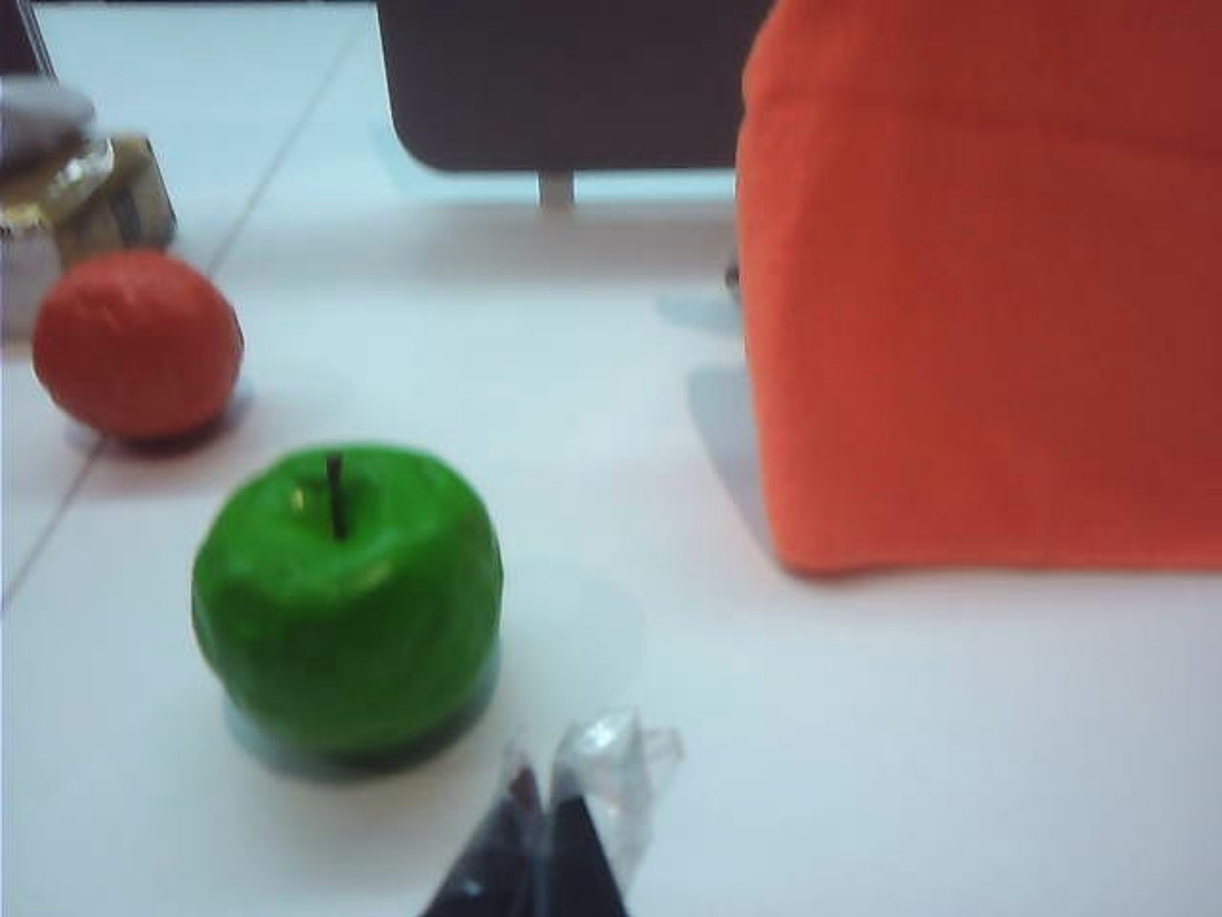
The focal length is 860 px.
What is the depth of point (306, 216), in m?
0.56
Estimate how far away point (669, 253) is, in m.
0.53
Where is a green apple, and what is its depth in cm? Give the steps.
Position in the image: (350, 598)
Endpoints: (191, 605), (501, 605)
Size in pixels = 501 − 191 = 310 px
True size ≈ 7.6 cm
Distance from the camera = focal length × true size ÷ size in pixels = 860 × 7.6 ÷ 310 = 21.1 cm
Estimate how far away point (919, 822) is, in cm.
23.2
